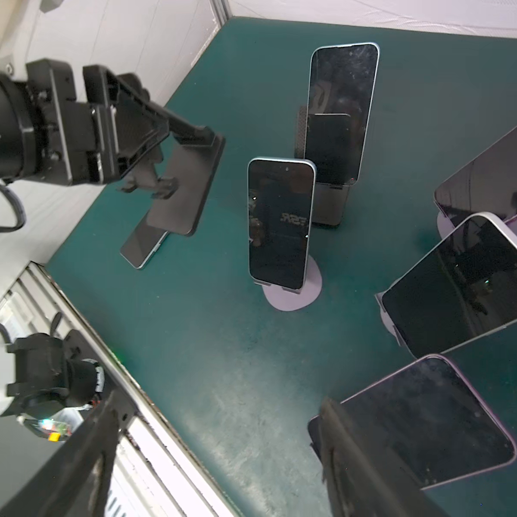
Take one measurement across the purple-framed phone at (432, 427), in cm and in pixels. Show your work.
Physical size ≈ 7.6 cm
Edge pixels: (397, 455), (477, 393)
Size in pixels = √((477 − 397)² + (455 − 393)²) = 101 px
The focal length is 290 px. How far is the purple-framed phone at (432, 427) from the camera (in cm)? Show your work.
Depth = focal length × physical size ÷ size in pixels = 290 × 7.6 ÷ 101 = 21.8 cm
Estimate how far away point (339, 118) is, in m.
0.344
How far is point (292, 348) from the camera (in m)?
0.381
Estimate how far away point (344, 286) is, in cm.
38.6
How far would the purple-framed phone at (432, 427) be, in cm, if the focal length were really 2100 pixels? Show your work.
Depth = focal length × physical size ÷ size in pixels = 2100 × 7.6 ÷ 101 = 158.0 cm
